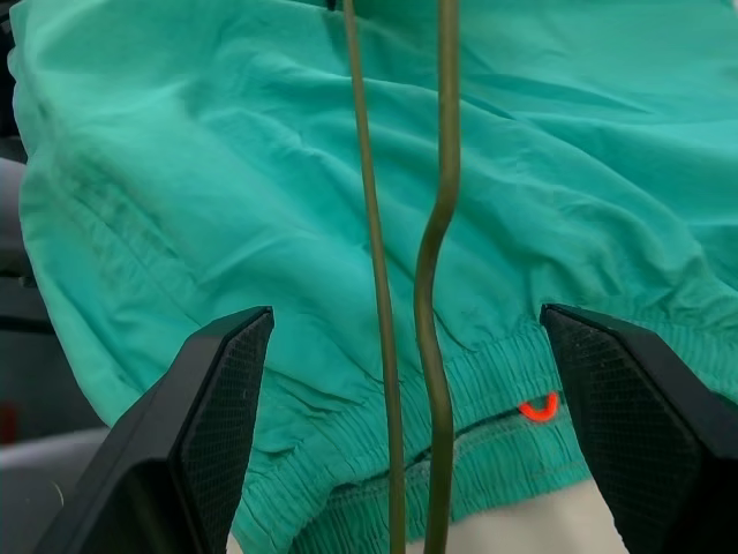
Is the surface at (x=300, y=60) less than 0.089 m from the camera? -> No.
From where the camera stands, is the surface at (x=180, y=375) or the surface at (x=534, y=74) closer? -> surface at (x=180, y=375)
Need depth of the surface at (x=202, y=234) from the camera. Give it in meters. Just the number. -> 0.162
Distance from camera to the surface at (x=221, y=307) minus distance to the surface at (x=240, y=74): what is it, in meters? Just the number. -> -0.039
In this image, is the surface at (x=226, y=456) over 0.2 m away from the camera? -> No.
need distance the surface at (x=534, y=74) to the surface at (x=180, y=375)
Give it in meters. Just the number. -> 0.216
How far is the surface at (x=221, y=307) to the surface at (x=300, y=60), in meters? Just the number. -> 0.121
